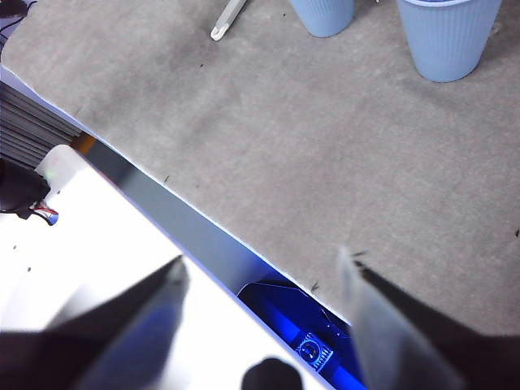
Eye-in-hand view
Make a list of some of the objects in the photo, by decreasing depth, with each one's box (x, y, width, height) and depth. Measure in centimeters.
- white plastic utensil handle: [210, 0, 36, 41]; 47.2 cm
- light blue plastic cup: [290, 0, 65, 37]; 38.4 cm
- light blue plastic cup: [397, 0, 104, 82]; 28.6 cm

